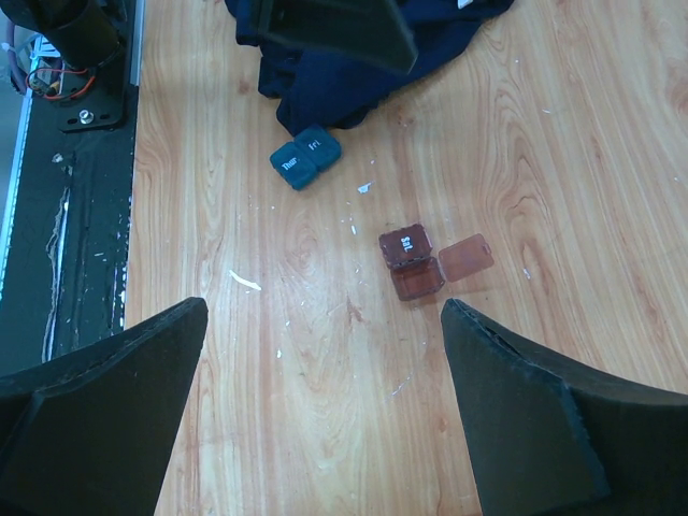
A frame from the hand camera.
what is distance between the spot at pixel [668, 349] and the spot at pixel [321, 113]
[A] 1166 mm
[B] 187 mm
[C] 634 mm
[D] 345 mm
D
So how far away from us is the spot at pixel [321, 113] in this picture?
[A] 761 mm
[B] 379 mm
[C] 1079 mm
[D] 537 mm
B
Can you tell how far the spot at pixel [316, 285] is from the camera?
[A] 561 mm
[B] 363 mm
B
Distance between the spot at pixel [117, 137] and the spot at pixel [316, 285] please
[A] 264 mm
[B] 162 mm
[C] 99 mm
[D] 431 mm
A
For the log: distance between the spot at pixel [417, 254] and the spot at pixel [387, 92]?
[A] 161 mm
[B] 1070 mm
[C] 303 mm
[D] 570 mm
A
